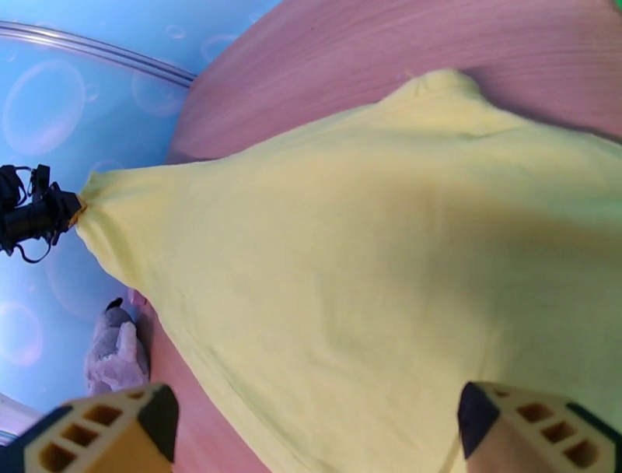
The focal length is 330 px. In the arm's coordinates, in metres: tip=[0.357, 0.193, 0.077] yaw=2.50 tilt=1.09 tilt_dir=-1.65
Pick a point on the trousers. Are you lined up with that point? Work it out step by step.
Trousers: at (349, 272)
Where the gripper would land if lowered straight down: (426, 388)
Error right in the picture: about -0.041 m
Error up in the picture: about 0.063 m
Picture right, in the arm's axes = (cos(yaw), sin(yaw)) = (cos(2.50), sin(2.50)) = (-0.801, 0.598)
Picture up, in the arm's axes = (-sin(yaw), cos(yaw)) = (-0.598, -0.801)
Move = error right * picture right + error up * picture up = -0.041 * (-0.801, 0.598) + 0.063 * (-0.598, -0.801) = (-0.005, -0.075) m
New position = tip + move = (0.357, 0.193) + (-0.005, -0.075) = (0.352, 0.118) m
Distance to move = sqrt((-0.005)^2 + (-0.075)^2) = 0.075 m
Lined up (within 0.02 m)? 0.075 >= 0.02, so no
